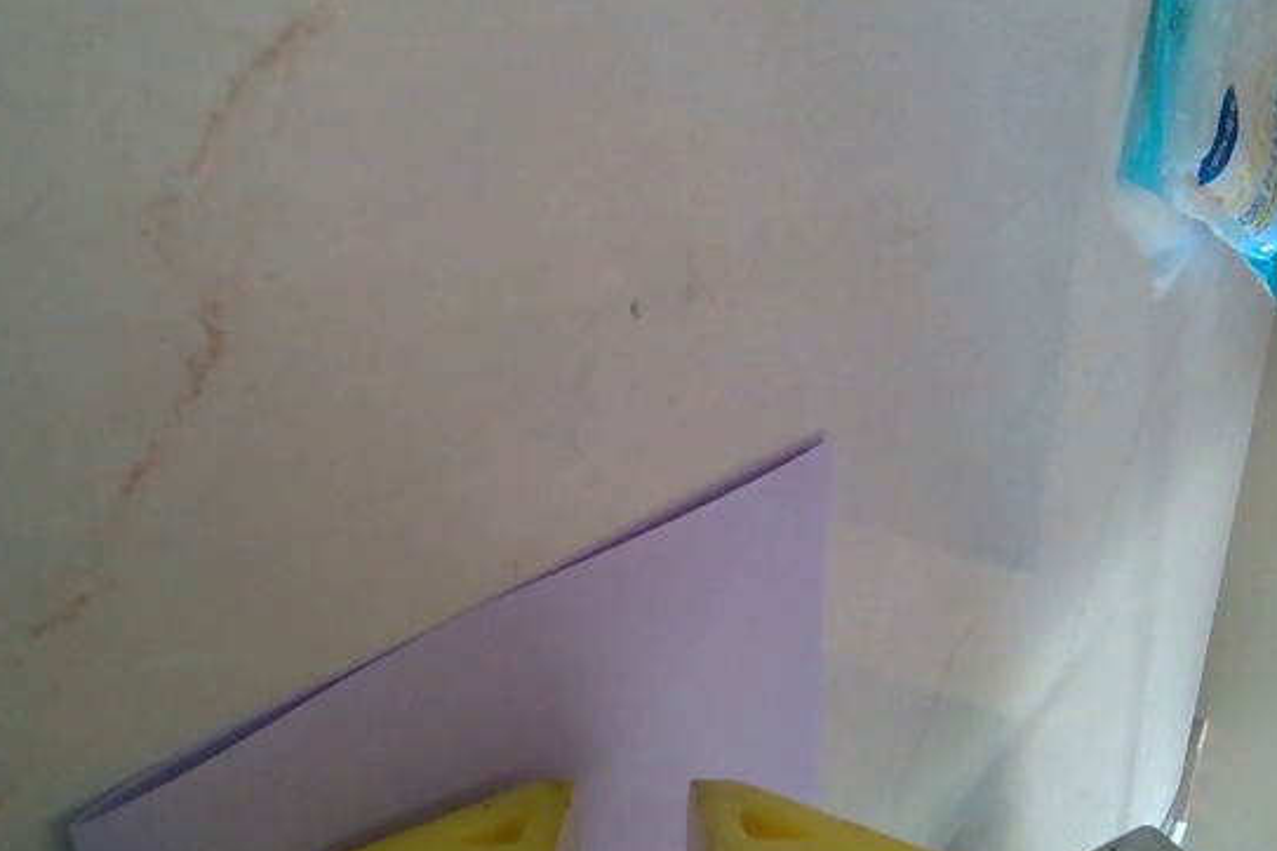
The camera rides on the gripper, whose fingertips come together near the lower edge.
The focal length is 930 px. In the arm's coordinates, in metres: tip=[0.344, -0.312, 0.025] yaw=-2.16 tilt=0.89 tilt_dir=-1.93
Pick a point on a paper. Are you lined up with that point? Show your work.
Paper: at (567, 673)
Spot straight below the gripper: (566, 796)
Offset right in the picture ≈ 0.000 m
Offset up in the picture ≈ 0.014 m
Picture right, in the arm's axes = (cos(yaw), sin(yaw)) = (cos(-2.16), sin(-2.16)) = (-0.556, -0.831)
Picture up, in the arm's axes = (-sin(yaw), cos(yaw)) = (0.831, -0.556)
Move = offset right × picture right + offset up × picture up = 0.000 × (-0.556, -0.831) + 0.014 × (0.831, -0.556) = (0.012, -0.008) m
Goal = tip + move = (0.344, -0.312) + (0.012, -0.008) = (0.356, -0.320) m
Length of the move = √(0.012² + (-0.008)²) = 0.014 m
Lined up (within 0.02 m)? 0.014 < 0.02, so yes
